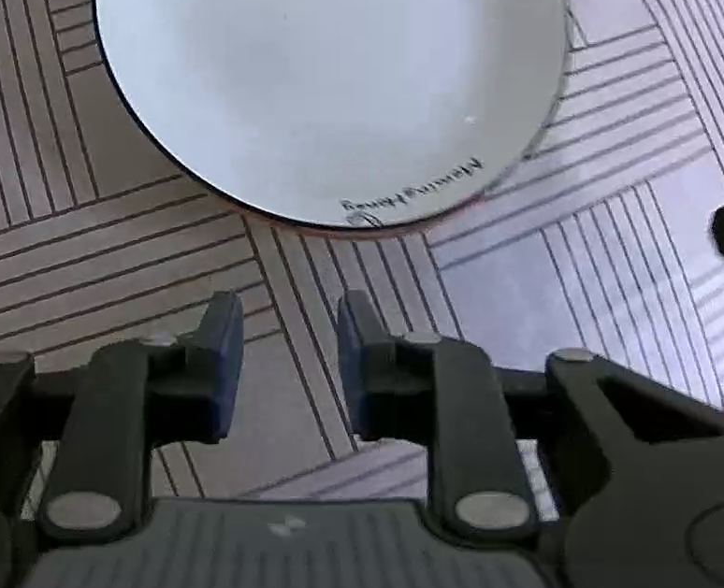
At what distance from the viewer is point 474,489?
0.07m

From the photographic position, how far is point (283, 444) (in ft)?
0.94

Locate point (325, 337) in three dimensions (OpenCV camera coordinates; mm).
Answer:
(-15, 18, 296)

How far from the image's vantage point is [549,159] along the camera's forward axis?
329mm

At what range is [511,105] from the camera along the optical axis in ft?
0.95

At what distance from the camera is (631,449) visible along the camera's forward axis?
0.245 ft

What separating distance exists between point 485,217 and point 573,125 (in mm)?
71

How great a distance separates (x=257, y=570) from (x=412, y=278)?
25.3 cm

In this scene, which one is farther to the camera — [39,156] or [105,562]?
[39,156]

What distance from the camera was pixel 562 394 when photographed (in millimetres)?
94

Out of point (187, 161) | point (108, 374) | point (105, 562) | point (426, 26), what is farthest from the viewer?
point (426, 26)

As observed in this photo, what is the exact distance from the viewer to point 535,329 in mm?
318

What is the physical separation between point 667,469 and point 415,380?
1.72 inches

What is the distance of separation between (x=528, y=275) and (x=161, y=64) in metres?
0.19

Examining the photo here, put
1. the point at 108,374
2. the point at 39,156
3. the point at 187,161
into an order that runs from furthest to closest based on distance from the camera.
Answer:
the point at 39,156, the point at 187,161, the point at 108,374

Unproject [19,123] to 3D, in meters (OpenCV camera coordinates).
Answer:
(-0.151, -0.071, 0.275)

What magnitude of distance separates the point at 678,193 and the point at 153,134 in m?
0.27

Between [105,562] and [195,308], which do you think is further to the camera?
[195,308]

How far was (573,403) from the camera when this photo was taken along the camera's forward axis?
89 millimetres

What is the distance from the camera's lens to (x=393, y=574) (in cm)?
5.9

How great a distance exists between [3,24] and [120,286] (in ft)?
0.45

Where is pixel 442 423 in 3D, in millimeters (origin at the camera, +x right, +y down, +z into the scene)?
(10, 16, 84)

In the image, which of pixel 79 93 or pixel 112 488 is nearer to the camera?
pixel 112 488
